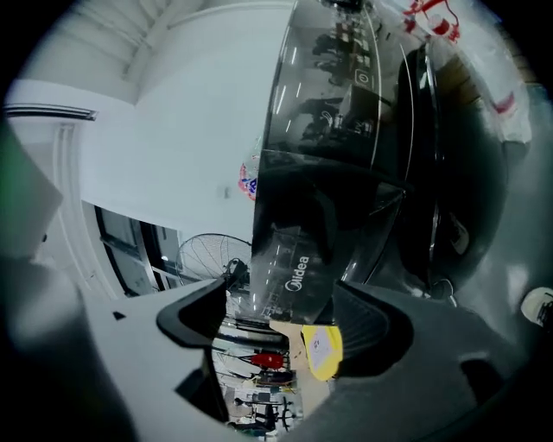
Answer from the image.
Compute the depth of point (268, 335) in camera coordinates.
193.6 centimeters

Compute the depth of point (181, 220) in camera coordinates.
98.2 centimeters

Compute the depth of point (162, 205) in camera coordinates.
94.2 centimeters

